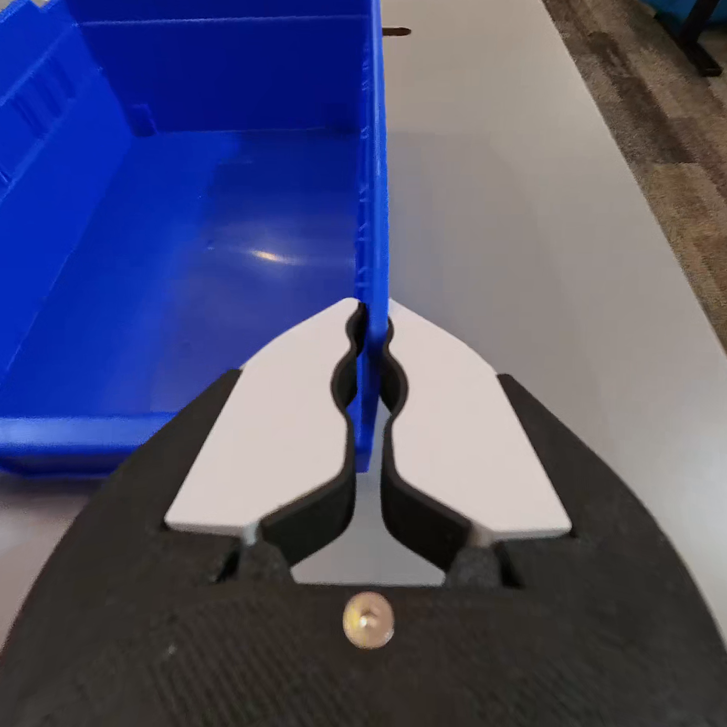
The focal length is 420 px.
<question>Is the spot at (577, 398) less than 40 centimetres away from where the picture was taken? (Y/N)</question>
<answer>Y</answer>
